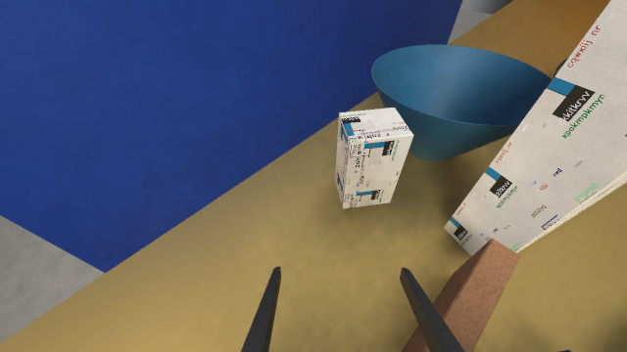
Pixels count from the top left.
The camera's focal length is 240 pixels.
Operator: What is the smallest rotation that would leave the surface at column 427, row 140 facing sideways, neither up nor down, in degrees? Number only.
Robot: 31
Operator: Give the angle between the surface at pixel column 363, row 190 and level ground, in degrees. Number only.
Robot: 90
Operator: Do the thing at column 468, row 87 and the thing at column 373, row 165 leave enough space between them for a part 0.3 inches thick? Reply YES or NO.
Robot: NO
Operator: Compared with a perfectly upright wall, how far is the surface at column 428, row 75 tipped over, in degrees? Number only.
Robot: 31
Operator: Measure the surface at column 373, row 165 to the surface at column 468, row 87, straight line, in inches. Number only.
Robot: 7.1
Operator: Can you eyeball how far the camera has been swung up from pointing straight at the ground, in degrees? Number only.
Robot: 42
